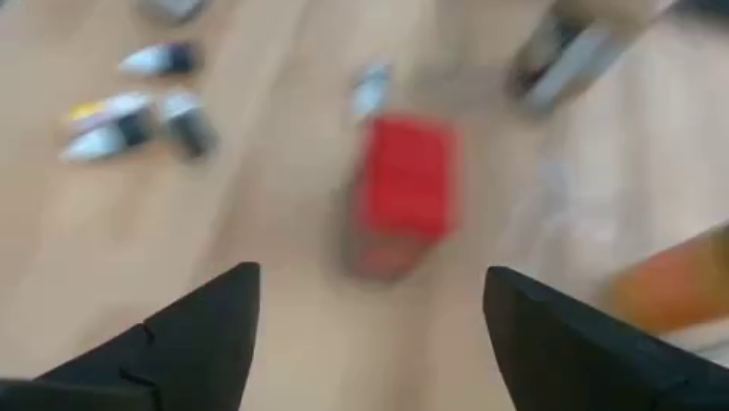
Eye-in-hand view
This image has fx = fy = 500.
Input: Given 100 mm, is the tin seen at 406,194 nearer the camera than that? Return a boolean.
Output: False
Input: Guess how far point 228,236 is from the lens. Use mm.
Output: 293 mm.
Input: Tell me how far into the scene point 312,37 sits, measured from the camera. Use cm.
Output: About 37.6 cm.
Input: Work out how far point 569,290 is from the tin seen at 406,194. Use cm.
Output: Around 15.8 cm, point to point.
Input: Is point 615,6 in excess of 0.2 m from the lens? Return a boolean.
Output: True
